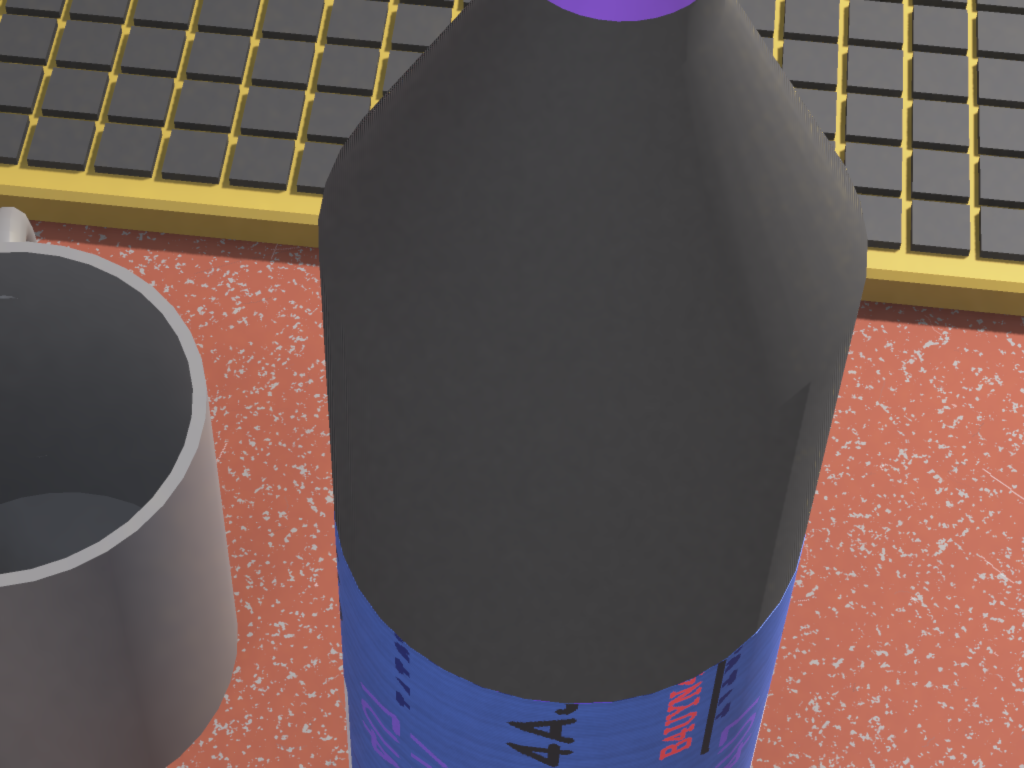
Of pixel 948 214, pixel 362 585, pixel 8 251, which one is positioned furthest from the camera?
pixel 948 214

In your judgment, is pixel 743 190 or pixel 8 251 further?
pixel 8 251

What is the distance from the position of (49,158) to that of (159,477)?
11.8 centimetres

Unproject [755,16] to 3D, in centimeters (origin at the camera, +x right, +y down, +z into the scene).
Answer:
(7.2, -10.9, 71.4)

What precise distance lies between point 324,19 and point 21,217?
16.6 cm

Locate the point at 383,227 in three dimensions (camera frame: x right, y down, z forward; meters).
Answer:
(-0.019, -0.024, 0.365)

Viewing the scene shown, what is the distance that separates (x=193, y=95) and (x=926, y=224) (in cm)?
21.0

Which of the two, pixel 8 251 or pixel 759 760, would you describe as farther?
pixel 759 760

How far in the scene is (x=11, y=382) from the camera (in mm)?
584

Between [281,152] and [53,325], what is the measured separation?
0.426 ft

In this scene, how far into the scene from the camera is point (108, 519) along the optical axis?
621mm

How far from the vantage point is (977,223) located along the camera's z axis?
67.4 centimetres

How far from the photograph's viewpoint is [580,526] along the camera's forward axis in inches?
14.82

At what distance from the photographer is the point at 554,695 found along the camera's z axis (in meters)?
0.422

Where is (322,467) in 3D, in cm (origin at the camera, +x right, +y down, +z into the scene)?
(-5.0, 2.2, 63.7)

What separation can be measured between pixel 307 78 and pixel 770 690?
0.739 feet

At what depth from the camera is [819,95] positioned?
0.696 m

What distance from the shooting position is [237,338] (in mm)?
661

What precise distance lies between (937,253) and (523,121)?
346 mm

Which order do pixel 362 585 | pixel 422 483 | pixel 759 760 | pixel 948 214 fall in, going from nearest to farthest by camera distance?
pixel 422 483 < pixel 362 585 < pixel 759 760 < pixel 948 214

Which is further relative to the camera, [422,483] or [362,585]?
[362,585]

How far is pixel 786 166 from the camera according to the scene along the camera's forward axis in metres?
0.358

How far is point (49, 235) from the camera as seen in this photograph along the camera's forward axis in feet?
2.231
